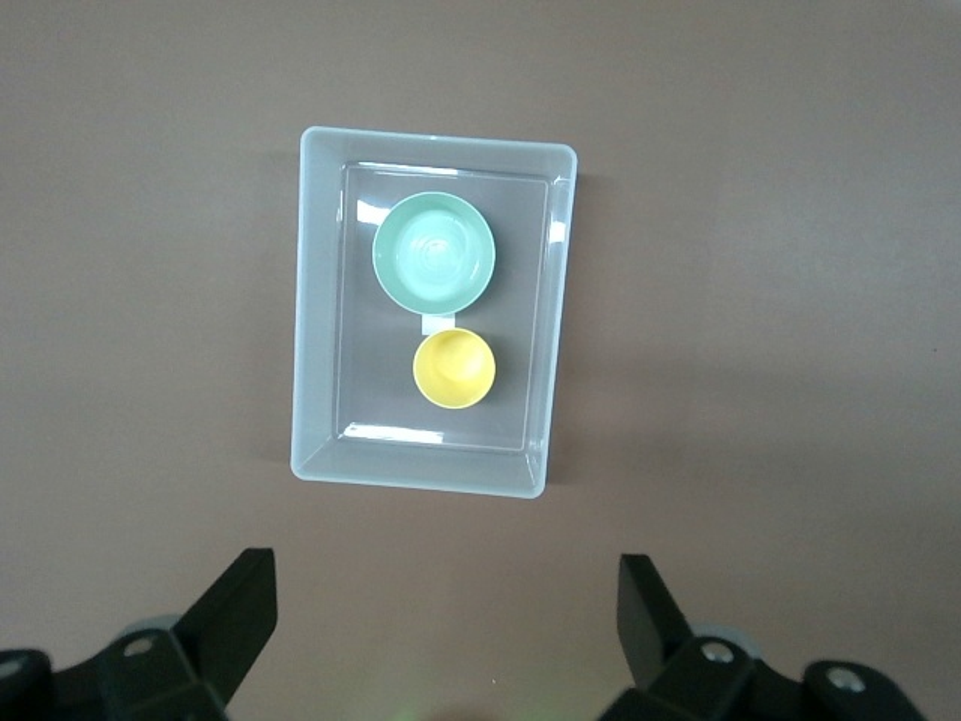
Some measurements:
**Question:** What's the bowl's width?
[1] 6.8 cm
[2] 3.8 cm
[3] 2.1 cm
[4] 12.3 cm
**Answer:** 4

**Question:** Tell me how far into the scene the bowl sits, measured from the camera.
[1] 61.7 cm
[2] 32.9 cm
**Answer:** 1

